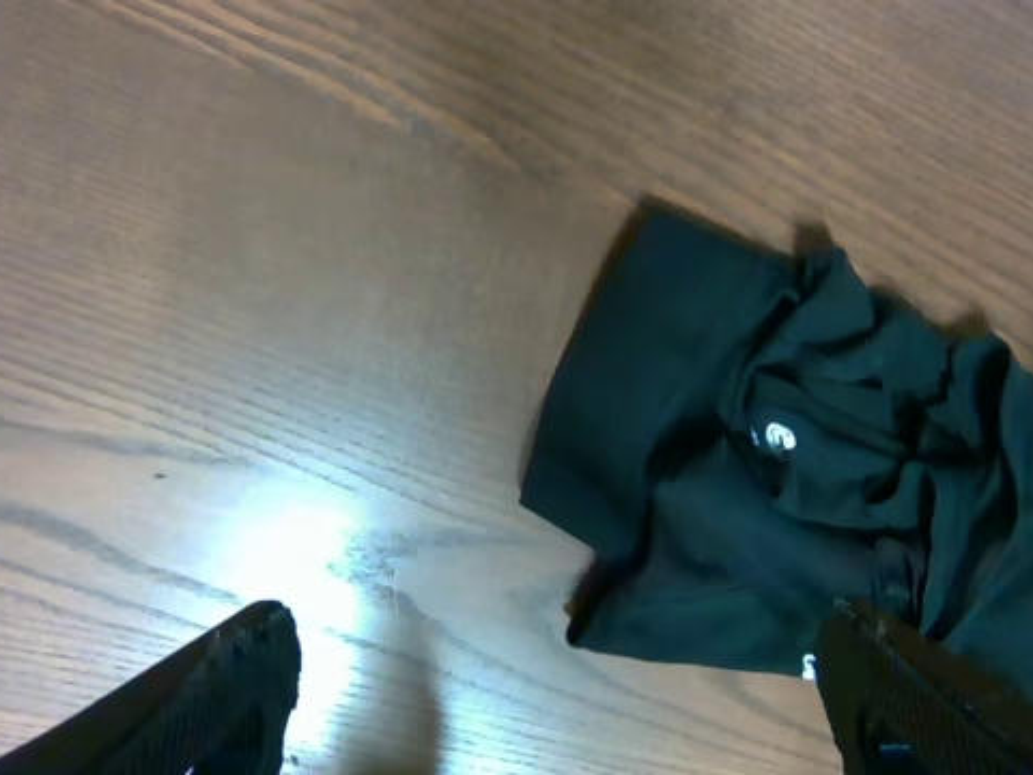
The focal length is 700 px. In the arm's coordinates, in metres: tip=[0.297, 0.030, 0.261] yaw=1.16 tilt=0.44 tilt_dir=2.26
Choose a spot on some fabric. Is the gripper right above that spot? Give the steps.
Fabric: pixel (801, 455)
Spot straight below the gripper: (448, 416)
Gap right in the picture ≈ 0.182 m
Gap up in the picture ≈ -0.019 m
Picture right, in the arm's axes = (cos(yaw), sin(yaw)) = (cos(1.16), sin(1.16)) = (0.399, 0.917)
Picture up, in the arm's axes = (-sin(yaw), cos(yaw)) = (-0.917, 0.399)
Move = gap right × picture right + gap up × picture up = 0.182 × (0.399, 0.917) + (-0.019) × (-0.917, 0.399) = (0.090, 0.159) m
New position = tip + move = (0.297, 0.030) + (0.090, 0.159) = (0.387, 0.189) m
Distance to move = √(0.090² + 0.159²) = 0.183 m
Lined up (within 0.02 m)? 0.183 ≥ 0.02, so no
